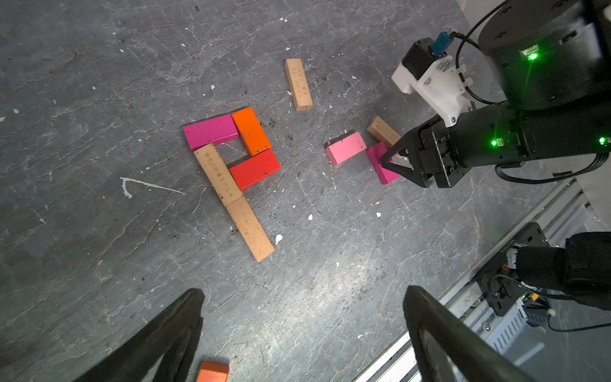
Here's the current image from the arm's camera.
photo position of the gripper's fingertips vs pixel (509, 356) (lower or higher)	Higher
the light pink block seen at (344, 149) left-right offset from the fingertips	Right by 60 mm
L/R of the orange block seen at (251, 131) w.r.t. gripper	Left
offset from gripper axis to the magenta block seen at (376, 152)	Right by 114 mm, down by 24 mm
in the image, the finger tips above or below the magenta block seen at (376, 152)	Below
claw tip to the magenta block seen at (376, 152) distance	285 mm
